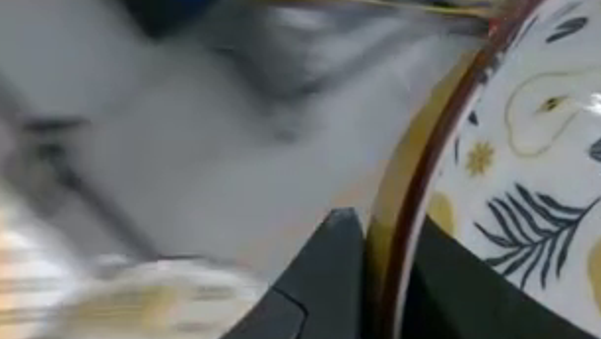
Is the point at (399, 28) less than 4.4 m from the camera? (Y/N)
Y
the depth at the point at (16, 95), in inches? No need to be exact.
Estimated at 67 in.
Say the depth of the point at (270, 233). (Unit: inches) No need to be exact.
99 in, roughly.
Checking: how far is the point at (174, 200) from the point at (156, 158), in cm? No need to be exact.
Estimated: 15 cm.
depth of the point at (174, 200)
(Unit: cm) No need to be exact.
Around 209 cm.
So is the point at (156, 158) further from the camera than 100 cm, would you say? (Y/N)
Y
